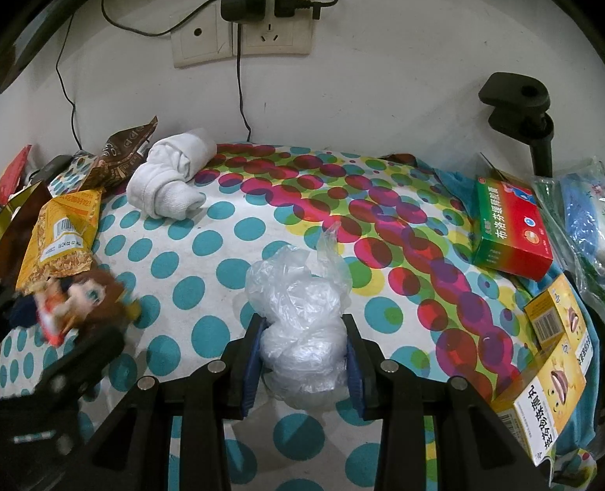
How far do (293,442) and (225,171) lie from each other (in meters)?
0.242

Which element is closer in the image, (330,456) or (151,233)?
(330,456)

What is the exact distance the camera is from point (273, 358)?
85mm

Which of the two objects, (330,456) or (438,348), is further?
(438,348)

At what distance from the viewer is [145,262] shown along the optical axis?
15.5cm

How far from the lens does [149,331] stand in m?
0.119

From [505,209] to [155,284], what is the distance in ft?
0.953

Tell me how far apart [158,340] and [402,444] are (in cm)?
13.4

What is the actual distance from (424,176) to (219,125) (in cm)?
26.4

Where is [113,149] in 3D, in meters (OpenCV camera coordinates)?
(-0.222, -0.118, 0.201)

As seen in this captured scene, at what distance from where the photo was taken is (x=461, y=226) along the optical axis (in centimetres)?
19.3

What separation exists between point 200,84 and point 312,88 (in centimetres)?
14.1

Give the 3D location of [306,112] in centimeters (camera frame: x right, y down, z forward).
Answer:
(0.5, -15.6, 24.9)

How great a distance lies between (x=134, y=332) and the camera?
0.117 m

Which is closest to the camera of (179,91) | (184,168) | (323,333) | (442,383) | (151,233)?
(442,383)

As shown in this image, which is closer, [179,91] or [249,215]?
[249,215]

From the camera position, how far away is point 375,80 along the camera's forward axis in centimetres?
20.6

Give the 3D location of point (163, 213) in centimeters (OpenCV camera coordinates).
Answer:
(-11.4, -2.8, 17.3)

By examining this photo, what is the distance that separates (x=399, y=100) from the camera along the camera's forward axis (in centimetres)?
21.7

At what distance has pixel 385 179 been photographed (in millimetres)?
235

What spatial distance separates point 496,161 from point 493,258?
179 millimetres

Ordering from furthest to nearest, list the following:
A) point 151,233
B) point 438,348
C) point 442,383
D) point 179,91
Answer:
1. point 179,91
2. point 151,233
3. point 438,348
4. point 442,383

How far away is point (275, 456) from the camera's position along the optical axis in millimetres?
79
